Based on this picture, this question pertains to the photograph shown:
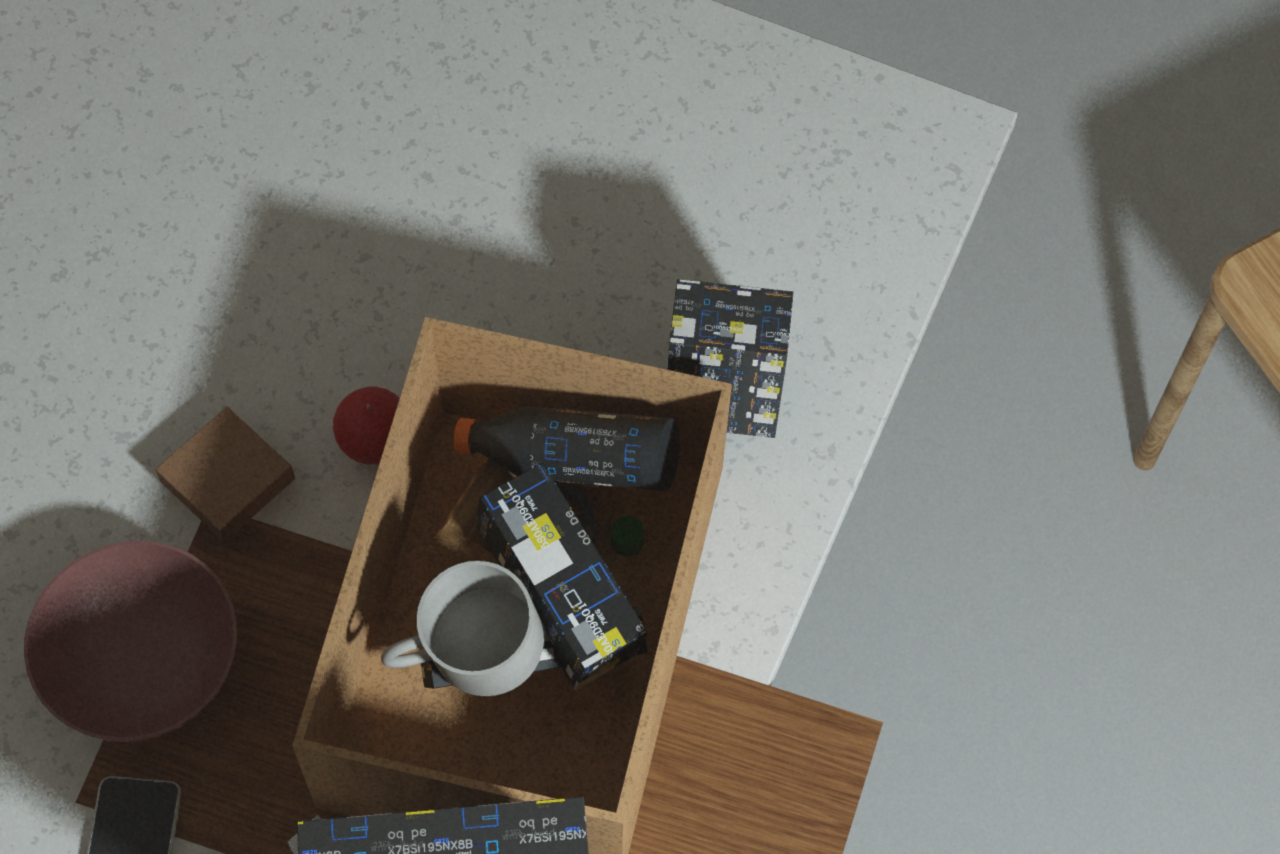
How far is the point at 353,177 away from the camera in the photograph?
7.519 feet

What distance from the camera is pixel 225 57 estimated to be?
234.6 centimetres

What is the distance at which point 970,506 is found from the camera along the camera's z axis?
9.792 ft

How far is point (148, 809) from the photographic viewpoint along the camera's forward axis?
2.026 metres

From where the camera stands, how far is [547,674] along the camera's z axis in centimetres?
208.5

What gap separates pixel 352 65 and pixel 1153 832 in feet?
4.172

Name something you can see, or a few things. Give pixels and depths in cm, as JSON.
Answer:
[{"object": "cap", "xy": [627, 536], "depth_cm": 211.3}]

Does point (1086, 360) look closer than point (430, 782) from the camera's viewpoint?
No

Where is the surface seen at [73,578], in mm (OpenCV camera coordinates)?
(-476, 127, 2069)

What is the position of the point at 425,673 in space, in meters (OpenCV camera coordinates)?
(-0.174, 0.200, 1.998)

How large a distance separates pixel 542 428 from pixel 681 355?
0.132m

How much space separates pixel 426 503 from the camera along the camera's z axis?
2.150 meters

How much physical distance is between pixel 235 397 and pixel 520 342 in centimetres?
31.2

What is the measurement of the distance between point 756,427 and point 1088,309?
105.1 centimetres

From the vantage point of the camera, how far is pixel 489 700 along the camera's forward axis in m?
2.075

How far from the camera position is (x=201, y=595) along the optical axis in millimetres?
2083

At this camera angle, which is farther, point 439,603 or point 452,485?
point 452,485
